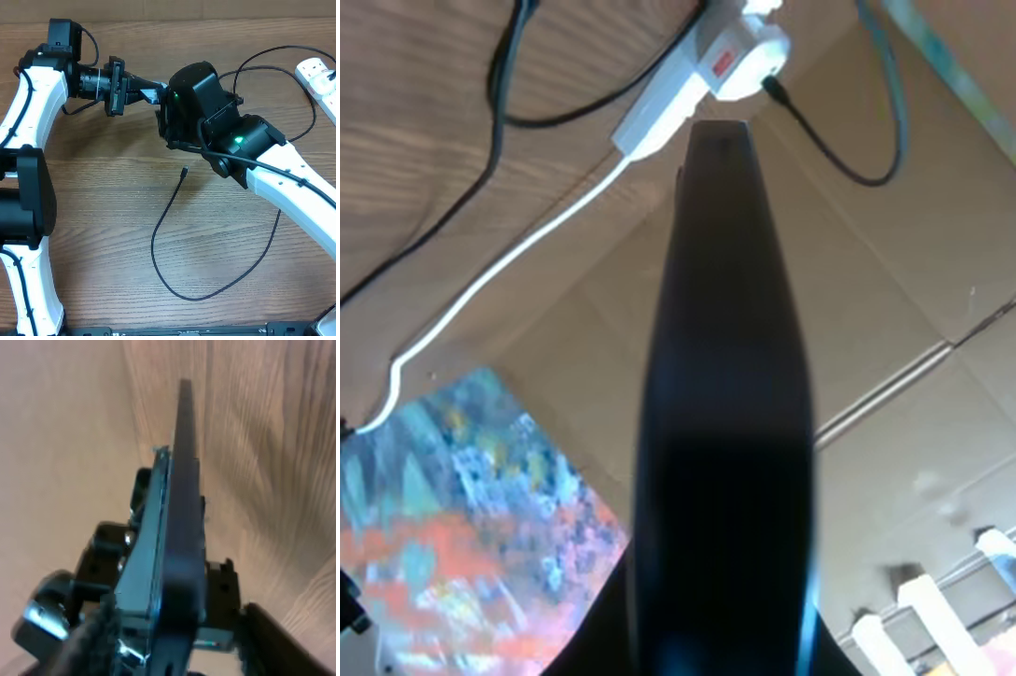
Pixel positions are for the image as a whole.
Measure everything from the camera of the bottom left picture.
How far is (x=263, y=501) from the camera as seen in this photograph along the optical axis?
0.389 m

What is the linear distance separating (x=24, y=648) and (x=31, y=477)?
0.289m

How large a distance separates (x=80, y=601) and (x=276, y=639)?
156 millimetres

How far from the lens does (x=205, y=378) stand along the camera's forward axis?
348 mm

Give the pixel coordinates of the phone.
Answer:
(182, 480)

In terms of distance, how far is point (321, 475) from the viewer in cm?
29.7

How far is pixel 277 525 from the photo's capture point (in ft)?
1.292

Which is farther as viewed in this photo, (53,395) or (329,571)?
(53,395)

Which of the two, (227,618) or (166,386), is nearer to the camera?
(227,618)

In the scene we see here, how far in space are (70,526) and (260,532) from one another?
0.350 metres

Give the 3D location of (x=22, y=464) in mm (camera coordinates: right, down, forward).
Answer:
(-207, -62, 443)

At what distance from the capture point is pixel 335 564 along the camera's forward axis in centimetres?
35.0

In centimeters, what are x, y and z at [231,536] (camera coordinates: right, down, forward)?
(10.7, 4.7, 50.0)

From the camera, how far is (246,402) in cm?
31.9

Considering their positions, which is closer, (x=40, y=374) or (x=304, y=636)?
(x=40, y=374)

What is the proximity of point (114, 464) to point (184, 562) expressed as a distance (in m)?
0.508

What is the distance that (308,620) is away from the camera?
0.463m

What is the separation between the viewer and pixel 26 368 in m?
0.373
